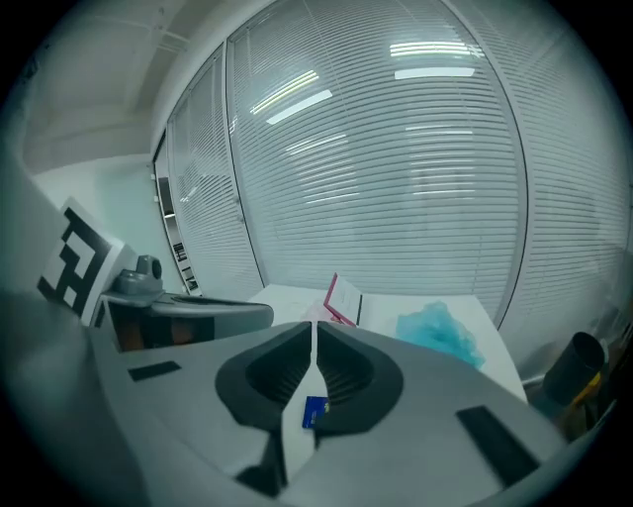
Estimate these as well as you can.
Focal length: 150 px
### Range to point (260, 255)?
approximately 28.6 inches

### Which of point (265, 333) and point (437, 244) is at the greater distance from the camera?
point (437, 244)

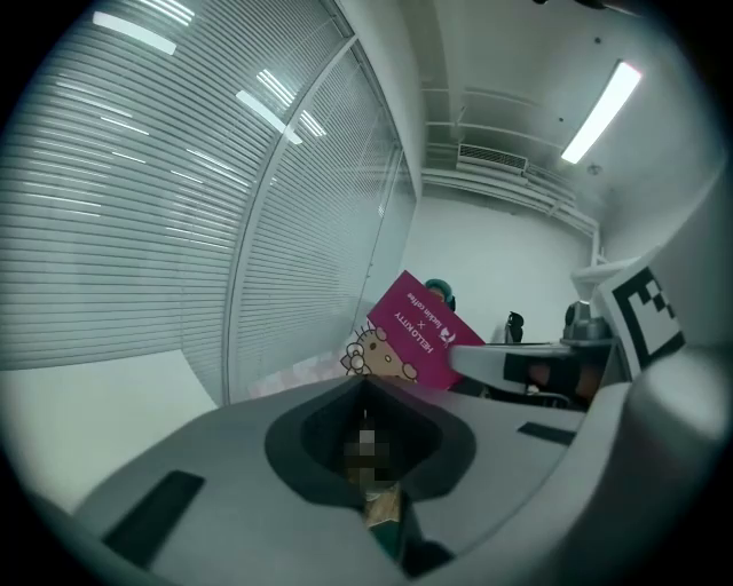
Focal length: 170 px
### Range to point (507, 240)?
approximately 79.7 inches

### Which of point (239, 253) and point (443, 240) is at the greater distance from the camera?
point (443, 240)

